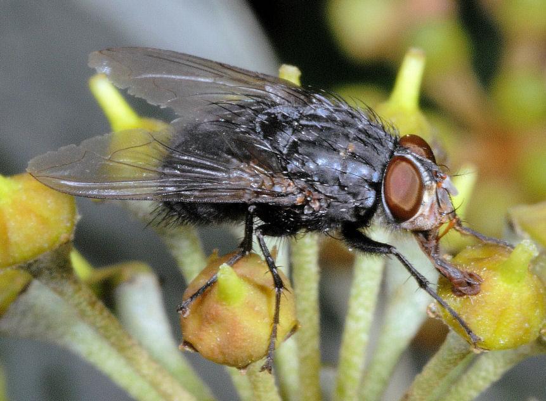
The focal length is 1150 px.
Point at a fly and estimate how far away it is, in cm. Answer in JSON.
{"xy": [264, 165], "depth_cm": 4.5}
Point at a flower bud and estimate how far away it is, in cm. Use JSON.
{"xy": [236, 311], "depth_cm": 3.9}
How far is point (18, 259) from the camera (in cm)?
4.2
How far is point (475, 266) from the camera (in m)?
0.040
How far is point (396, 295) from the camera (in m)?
0.049
